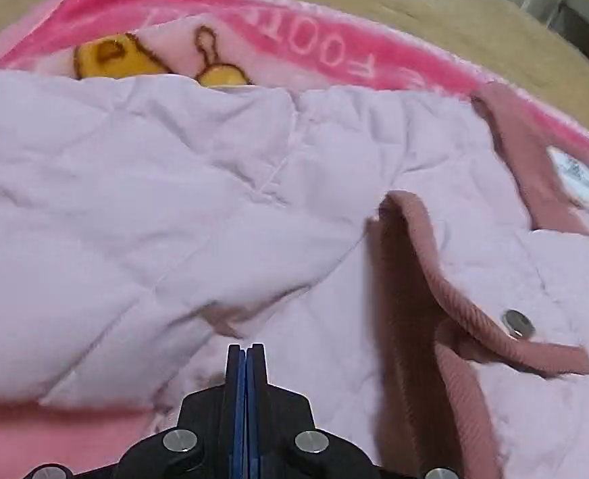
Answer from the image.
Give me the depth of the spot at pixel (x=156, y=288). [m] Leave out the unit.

0.129

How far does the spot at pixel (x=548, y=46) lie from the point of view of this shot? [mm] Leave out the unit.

873

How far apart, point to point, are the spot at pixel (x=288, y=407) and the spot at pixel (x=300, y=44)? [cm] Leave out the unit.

32.4

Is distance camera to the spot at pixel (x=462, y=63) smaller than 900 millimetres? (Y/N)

Y.

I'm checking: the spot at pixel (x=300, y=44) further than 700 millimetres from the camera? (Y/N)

N.

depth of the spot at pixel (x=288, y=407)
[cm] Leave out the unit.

8.6

